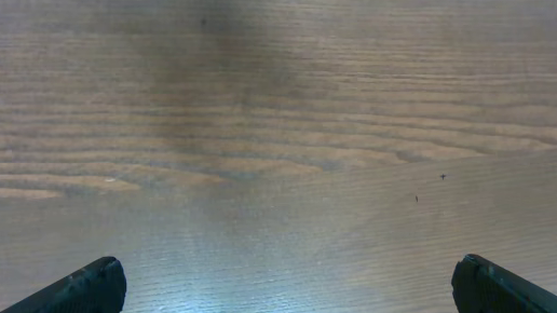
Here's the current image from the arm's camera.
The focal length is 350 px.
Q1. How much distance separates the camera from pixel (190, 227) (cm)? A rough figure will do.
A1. 30 centimeters.

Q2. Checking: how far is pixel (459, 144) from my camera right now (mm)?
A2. 360 millimeters.

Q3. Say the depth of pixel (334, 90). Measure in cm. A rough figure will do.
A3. 35 centimeters.

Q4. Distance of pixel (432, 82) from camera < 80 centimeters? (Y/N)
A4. Y.

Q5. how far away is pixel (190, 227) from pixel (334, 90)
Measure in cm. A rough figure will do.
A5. 19 centimeters.

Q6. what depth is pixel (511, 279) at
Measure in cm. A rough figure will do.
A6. 7 centimeters.

